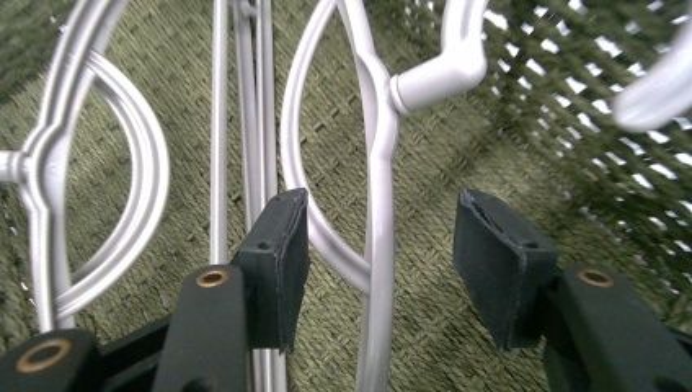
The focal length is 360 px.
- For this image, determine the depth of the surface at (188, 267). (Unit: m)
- 0.202 m.
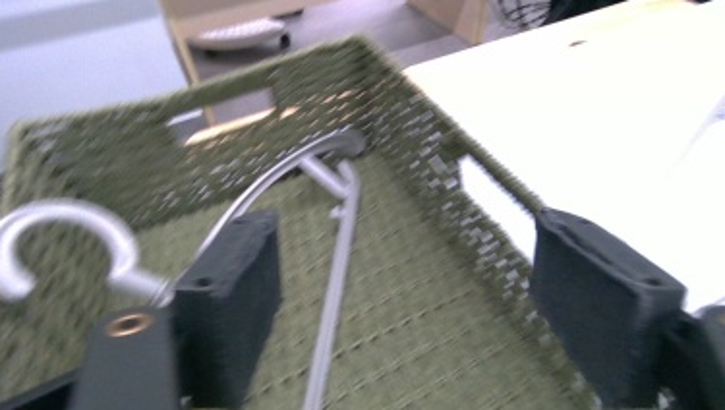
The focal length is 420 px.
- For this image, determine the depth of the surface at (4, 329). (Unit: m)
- 0.188 m.
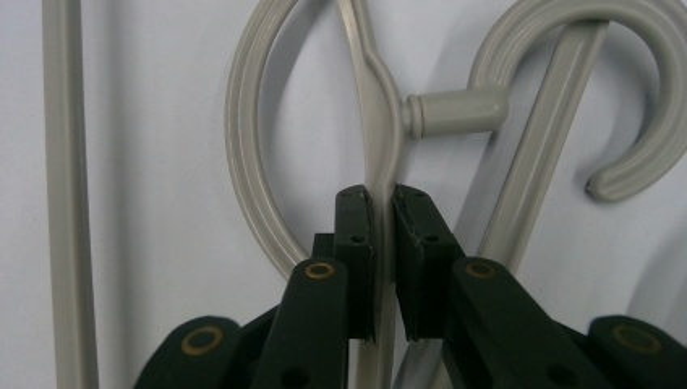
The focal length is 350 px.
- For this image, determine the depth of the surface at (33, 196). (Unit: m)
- 0.127 m.
